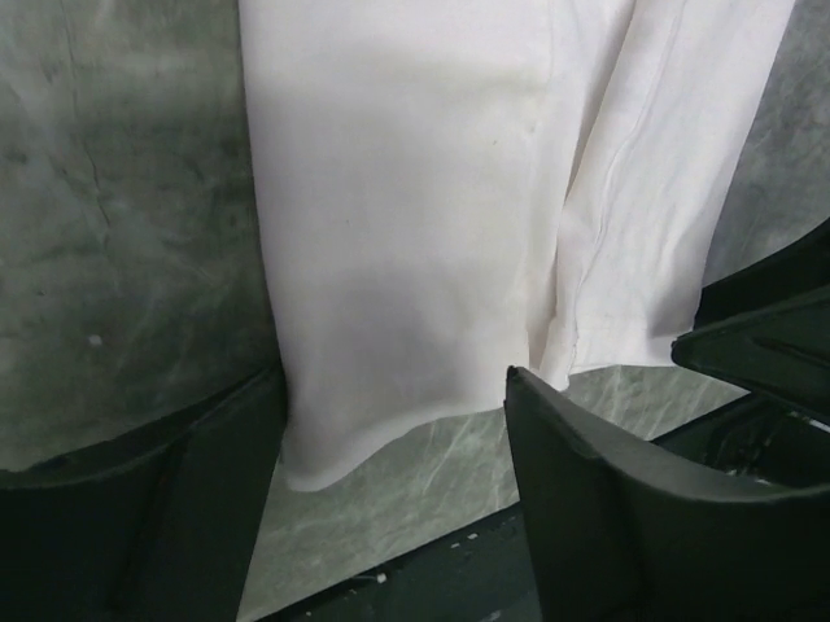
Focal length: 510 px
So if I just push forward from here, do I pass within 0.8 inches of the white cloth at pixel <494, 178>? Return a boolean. False
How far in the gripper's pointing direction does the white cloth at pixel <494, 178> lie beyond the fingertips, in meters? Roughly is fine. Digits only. 0.06
